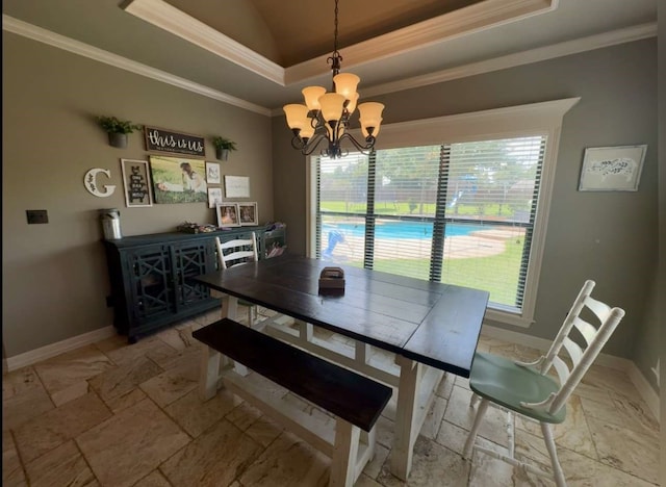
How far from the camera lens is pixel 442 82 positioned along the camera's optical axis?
9.71ft

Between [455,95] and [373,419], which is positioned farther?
[455,95]

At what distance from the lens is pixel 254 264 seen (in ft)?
8.61

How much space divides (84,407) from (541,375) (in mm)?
2915

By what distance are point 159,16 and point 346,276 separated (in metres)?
2.33

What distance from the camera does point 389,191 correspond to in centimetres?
347

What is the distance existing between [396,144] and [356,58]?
0.88 meters

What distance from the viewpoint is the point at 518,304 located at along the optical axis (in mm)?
2938

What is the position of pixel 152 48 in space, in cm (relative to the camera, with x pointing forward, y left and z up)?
(260, 148, 160)

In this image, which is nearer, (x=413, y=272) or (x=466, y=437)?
(x=466, y=437)

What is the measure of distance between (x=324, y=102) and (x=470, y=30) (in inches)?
53.7

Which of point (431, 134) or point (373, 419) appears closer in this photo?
point (373, 419)

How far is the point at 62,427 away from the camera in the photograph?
196 cm

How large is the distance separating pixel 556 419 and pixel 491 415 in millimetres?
679

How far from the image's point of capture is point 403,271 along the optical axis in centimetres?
351

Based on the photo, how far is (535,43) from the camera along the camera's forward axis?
2457mm

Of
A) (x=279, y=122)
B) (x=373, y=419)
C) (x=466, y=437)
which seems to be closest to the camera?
(x=373, y=419)

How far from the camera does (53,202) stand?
2.52 meters

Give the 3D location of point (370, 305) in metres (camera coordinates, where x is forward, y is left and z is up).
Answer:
(1.91, -0.23, -0.37)

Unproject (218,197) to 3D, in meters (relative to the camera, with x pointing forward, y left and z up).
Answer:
(3.65, 1.33, 0.53)

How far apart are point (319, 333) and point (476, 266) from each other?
1.65 meters

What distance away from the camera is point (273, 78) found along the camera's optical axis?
3139mm

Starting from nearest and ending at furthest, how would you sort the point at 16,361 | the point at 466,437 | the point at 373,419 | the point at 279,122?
1. the point at 373,419
2. the point at 466,437
3. the point at 16,361
4. the point at 279,122
